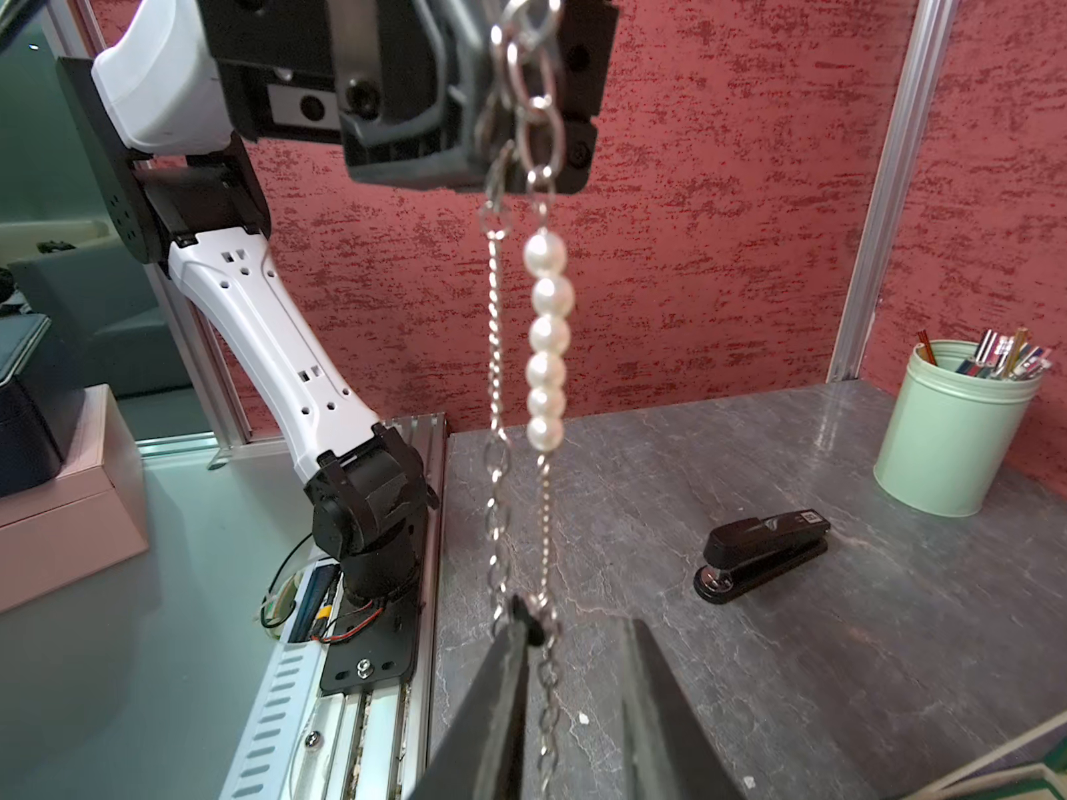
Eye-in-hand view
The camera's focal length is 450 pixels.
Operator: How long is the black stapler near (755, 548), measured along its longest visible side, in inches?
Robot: 5.6 in.
